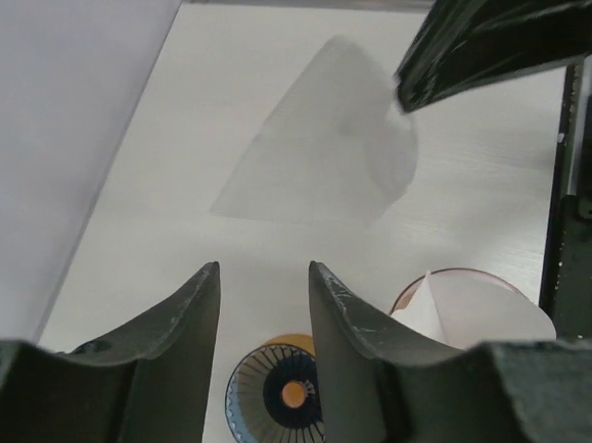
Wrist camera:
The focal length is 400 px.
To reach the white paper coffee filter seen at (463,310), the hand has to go right.
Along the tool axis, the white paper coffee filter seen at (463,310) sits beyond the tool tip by 63 mm.
